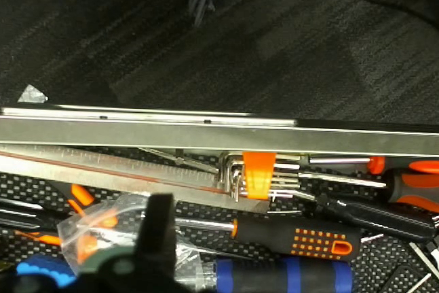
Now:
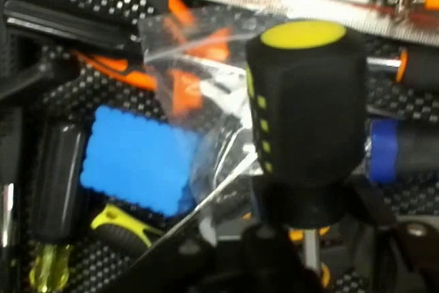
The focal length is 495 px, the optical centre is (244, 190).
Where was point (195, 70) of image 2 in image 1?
[93, 234]
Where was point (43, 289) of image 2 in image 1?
out of view
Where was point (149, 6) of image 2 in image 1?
[55, 184]
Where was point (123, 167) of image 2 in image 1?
out of view
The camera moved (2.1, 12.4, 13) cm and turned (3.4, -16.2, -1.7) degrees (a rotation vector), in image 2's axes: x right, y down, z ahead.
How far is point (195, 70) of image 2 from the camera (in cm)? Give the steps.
In image 1: (93, 234)
Lens distortion: small
With the camera's turn undone = (93, 234) rotated by (-3.4, 16.2, 1.7) degrees = (235, 259)
Parallax in y = 259 - 70 = 189 px
Pixels from centre = 259 - 190 = 69 px
Depth = (focal length * move down - pixels from centre * move ahead) / parallax = (495 * 12.4 - 69 * 13) / 189 = (6138 - 897) / 189 = 5241 / 189 = 27.7 cm
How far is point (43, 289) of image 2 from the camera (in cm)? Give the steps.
In image 1: out of view, so can't triangulate
Depth by eye ≈ 30.8 cm
